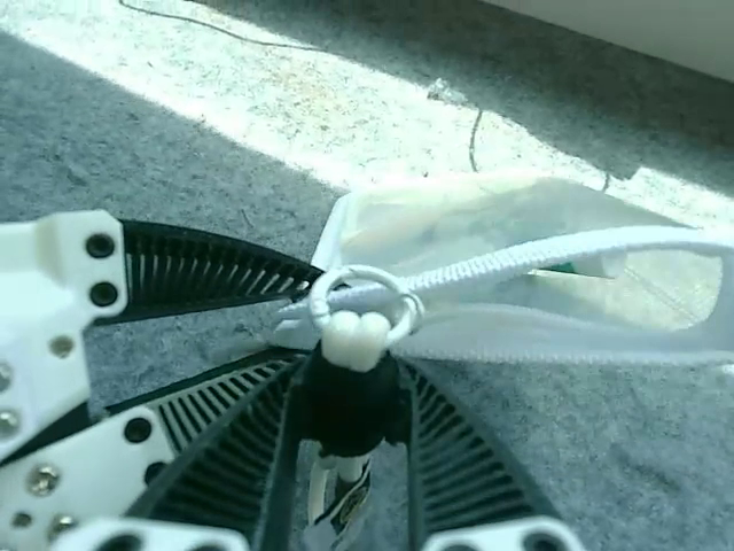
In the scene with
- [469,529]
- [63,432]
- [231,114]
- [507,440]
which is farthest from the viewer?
[231,114]

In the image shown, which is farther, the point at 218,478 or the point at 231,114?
the point at 231,114

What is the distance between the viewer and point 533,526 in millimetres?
74

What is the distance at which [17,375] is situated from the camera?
0.095m

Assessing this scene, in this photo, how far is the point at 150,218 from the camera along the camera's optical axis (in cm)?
30.8

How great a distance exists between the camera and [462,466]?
0.285ft

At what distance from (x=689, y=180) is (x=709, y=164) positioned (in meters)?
0.025

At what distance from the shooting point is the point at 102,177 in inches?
12.67

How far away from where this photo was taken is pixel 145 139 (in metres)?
0.341

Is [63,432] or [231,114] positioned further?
[231,114]

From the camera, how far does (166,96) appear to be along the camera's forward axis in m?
0.363

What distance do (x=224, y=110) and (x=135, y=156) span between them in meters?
0.067

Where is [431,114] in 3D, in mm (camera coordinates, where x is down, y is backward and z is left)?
(-116, -371, -37)

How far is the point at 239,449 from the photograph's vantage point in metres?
0.090

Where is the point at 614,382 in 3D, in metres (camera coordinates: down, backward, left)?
(0.056, -0.272, -0.122)

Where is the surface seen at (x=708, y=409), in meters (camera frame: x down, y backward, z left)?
(0.069, -0.268, -0.169)

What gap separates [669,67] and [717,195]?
13.3 centimetres

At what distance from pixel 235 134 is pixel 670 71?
34.1cm

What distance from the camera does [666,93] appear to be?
0.399 metres

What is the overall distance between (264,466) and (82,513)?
44 millimetres

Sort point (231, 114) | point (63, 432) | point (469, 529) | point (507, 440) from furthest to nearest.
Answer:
point (231, 114) > point (507, 440) > point (63, 432) > point (469, 529)

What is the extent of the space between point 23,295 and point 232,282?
46 millimetres

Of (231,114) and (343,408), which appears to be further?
(231,114)
